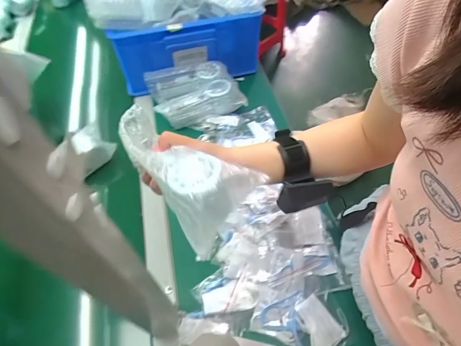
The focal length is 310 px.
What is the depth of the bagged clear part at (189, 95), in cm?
70.1
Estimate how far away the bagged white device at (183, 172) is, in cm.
34.2
